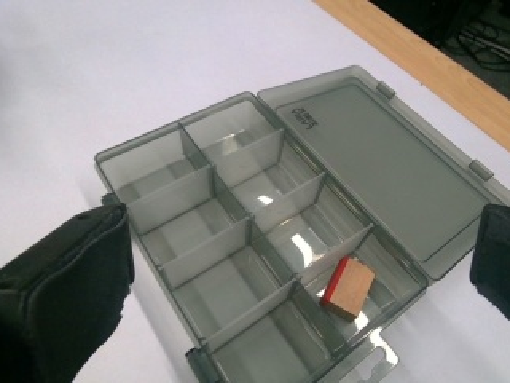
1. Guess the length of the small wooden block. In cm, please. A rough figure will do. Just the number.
4
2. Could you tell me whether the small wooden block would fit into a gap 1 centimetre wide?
No.
